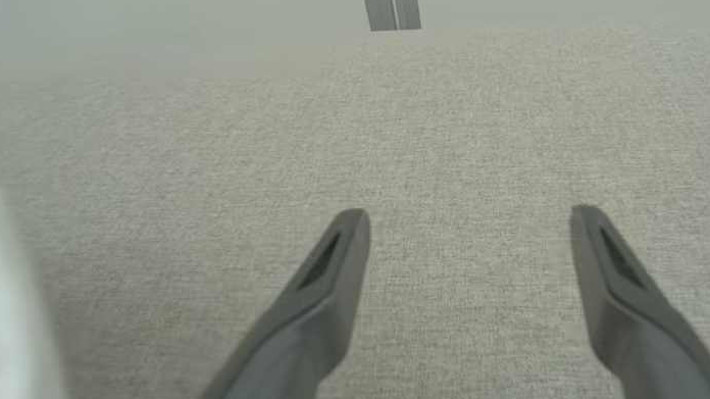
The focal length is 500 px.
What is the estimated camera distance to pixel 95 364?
213 millimetres

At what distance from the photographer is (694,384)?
6.2cm

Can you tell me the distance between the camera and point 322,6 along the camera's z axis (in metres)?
0.74

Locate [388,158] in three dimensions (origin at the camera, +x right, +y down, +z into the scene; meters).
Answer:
(0.018, -0.021, 0.266)

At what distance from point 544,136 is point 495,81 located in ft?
0.23

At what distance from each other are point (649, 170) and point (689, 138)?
0.04 meters

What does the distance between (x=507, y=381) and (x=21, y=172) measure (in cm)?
30.8

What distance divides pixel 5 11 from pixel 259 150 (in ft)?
2.69

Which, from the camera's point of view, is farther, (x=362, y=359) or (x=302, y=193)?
(x=302, y=193)

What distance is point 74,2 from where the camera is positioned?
33.21 inches

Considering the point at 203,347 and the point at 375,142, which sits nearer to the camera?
the point at 203,347

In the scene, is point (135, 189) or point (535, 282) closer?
point (535, 282)

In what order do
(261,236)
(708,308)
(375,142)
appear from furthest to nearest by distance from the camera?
(375,142) > (261,236) > (708,308)

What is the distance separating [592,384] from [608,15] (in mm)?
637

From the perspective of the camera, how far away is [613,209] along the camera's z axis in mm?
207

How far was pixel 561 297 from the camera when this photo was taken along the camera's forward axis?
0.18 meters

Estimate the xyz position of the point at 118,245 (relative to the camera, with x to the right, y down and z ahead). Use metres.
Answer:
(-0.109, 0.021, 0.261)

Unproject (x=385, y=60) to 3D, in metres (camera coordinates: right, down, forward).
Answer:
(0.022, -0.101, 0.368)

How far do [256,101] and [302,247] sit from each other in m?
0.15

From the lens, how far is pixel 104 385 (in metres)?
0.21

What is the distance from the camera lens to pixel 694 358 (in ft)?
0.21

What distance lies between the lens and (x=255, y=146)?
0.986 ft

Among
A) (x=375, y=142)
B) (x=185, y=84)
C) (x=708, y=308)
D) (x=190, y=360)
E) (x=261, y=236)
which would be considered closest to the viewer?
(x=708, y=308)
